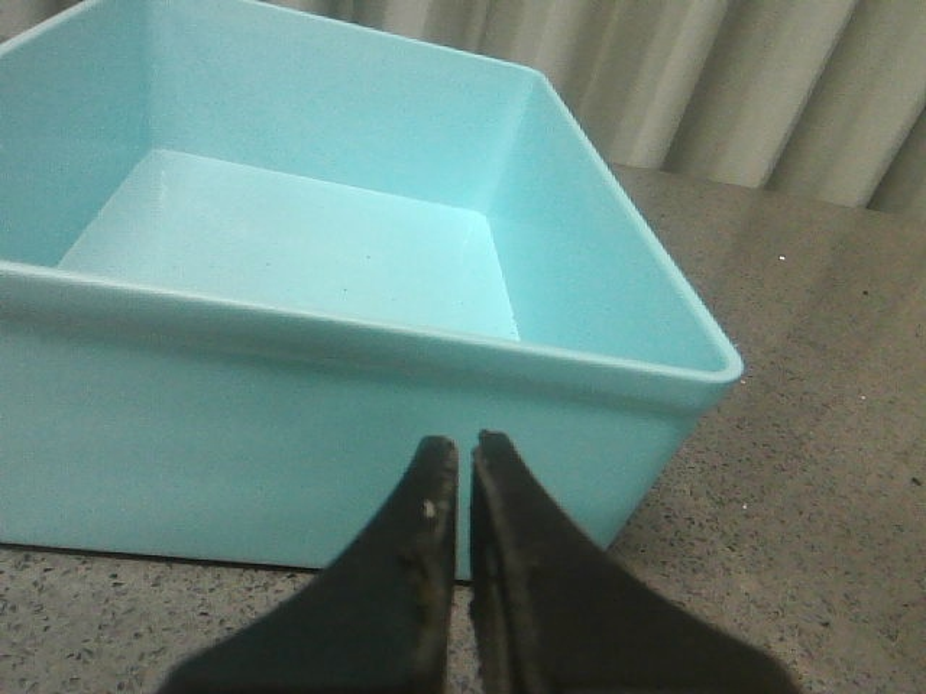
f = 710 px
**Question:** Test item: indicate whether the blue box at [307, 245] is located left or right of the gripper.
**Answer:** left

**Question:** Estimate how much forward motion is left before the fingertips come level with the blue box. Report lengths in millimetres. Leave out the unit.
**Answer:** 287

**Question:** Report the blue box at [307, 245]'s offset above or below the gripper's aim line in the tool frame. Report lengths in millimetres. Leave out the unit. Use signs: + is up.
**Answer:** -28

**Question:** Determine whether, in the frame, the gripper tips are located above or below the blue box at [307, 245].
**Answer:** below

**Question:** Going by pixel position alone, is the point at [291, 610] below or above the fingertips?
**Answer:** below

